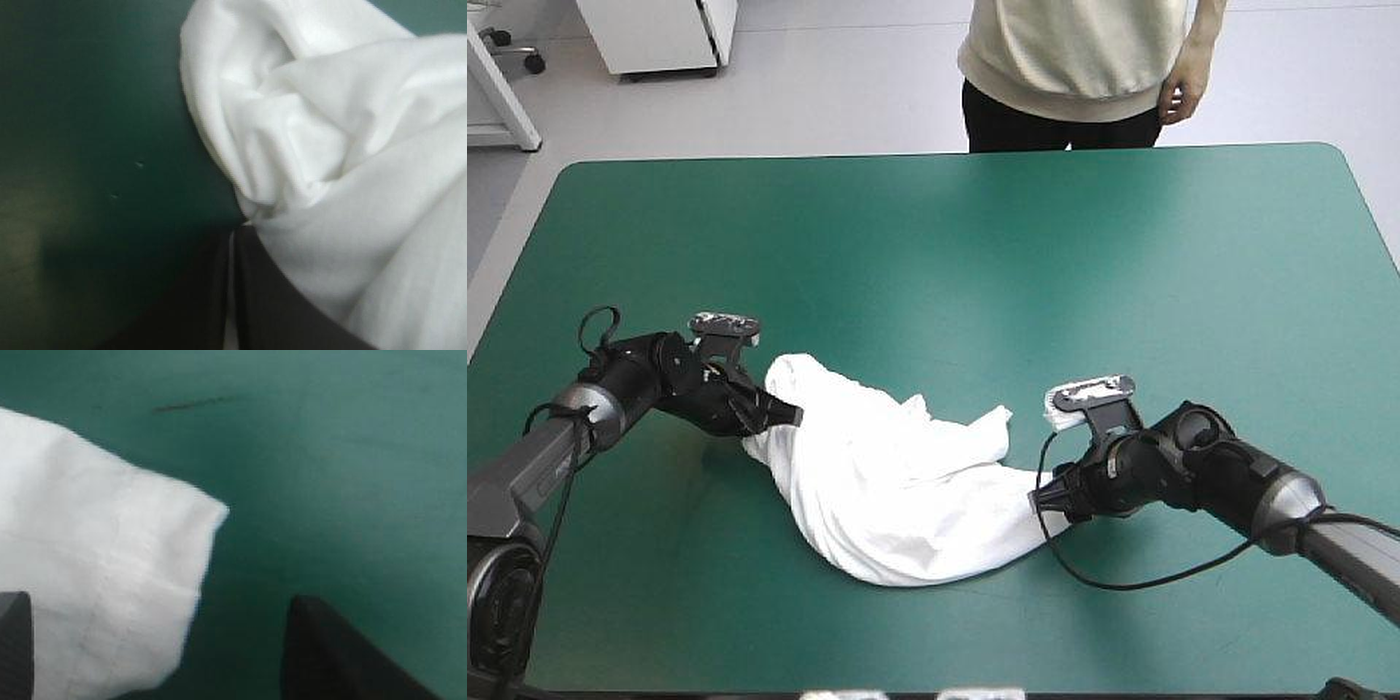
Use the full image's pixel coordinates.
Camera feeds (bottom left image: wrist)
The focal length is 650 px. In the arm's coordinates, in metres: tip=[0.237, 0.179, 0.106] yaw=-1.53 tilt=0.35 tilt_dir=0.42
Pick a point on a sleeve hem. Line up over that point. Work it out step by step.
Sleeve hem: pixel (153, 566)
Spot straight below the gripper: (165, 621)
Error right in the image ≈ -0.003 m
Error up in the image ≈ 0.011 m
Image right, in the arm's axes = (cos(yaw), sin(yaw)) = (cos(-1.53), sin(-1.53)) = (0.041, -0.999)
Image up, in the arm's axes = (-sin(yaw), cos(yaw)) = (0.999, 0.041)
Move = error right × image right + error up × image up = -0.003 × (0.041, -0.999) + 0.011 × (0.999, 0.041) = (0.011, 0.003) m
Target = tip + move = (0.237, 0.179) + (0.011, 0.003) = (0.248, 0.182) m
Length of the move = √(0.011² + 0.003²) = 0.011 m
Already lined up (within 0.02 m)? 0.011 < 0.02, so yes
